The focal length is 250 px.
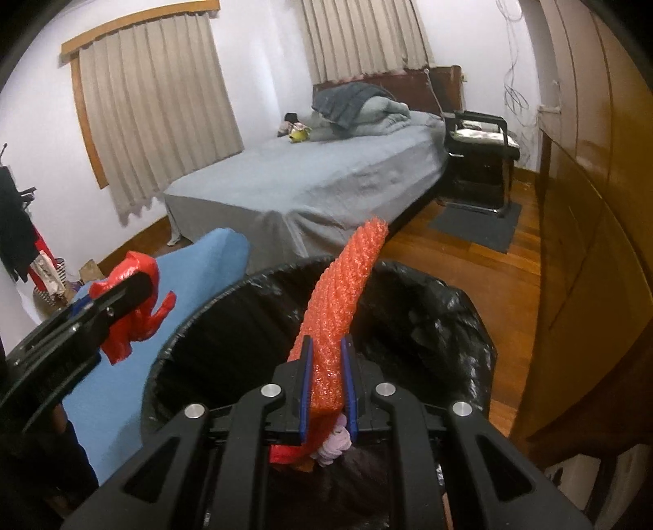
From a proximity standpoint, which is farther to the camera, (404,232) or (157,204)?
(157,204)

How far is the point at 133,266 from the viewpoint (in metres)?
0.120

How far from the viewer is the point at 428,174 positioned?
4.445ft

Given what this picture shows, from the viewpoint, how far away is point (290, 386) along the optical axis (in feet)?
0.273

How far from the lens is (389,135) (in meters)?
1.345

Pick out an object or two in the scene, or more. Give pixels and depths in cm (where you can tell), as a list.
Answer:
- black bag (449, 310): 20.4 cm
- orange foam net sleeve (347, 285)

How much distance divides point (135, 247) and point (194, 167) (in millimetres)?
1035

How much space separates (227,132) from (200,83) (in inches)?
28.04

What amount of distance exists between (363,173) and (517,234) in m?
0.962

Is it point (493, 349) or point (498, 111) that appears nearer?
point (493, 349)

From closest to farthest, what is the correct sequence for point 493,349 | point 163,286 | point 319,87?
point 493,349 < point 163,286 < point 319,87

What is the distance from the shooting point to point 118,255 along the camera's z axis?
6.123ft

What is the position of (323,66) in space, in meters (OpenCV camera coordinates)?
(-0.039, -2.421, 2.112)

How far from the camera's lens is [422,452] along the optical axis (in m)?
0.049

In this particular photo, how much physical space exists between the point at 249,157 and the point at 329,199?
4.029ft

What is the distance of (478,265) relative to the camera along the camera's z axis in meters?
0.995

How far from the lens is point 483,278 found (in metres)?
0.930

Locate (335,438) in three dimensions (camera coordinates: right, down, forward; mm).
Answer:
(10, 201, 268)
